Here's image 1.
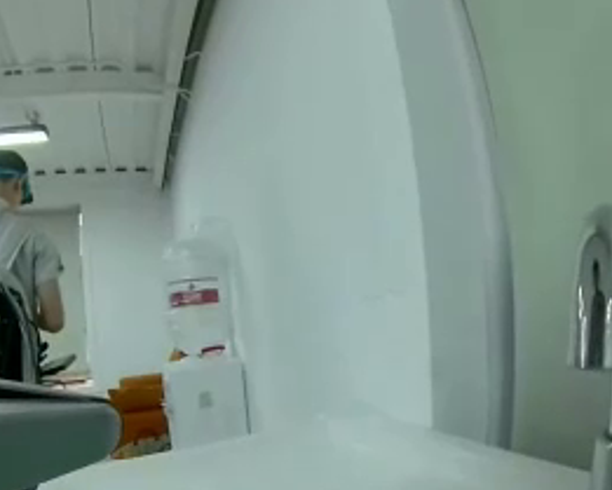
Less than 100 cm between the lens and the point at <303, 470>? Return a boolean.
true

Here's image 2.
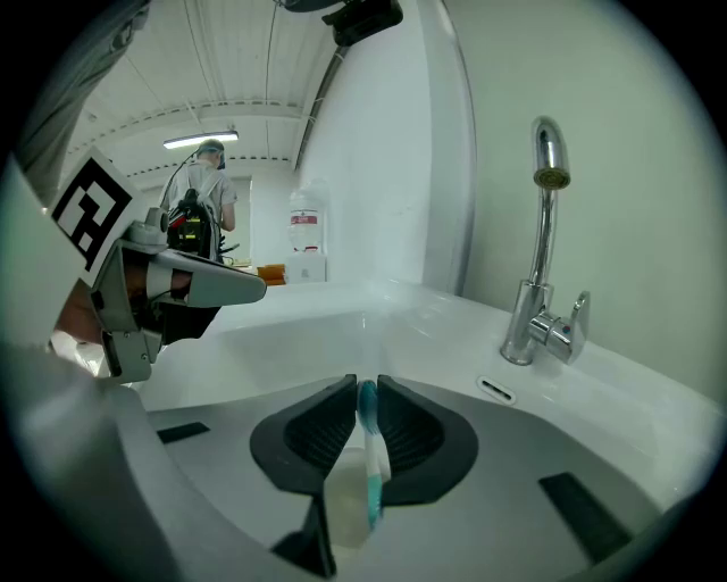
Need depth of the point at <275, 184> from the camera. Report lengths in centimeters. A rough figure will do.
337

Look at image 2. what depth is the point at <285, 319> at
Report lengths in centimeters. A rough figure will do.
32

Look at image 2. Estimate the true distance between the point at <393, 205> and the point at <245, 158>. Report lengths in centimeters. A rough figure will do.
470

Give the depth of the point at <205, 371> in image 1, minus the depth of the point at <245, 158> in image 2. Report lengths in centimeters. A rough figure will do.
-165

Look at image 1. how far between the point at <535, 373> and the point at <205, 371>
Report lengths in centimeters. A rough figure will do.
110

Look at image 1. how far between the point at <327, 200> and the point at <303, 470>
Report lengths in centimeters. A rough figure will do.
49

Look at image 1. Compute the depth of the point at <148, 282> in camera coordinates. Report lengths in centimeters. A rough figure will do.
412

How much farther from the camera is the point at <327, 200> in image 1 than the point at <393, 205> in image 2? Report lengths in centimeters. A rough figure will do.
22

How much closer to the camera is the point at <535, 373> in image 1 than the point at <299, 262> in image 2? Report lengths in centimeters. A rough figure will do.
76

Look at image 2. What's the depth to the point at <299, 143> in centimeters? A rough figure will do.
234

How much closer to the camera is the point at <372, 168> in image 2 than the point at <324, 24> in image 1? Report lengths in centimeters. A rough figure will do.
16

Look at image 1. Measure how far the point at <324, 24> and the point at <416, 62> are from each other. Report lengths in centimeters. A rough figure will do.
30

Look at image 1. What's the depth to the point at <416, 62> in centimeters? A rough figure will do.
53

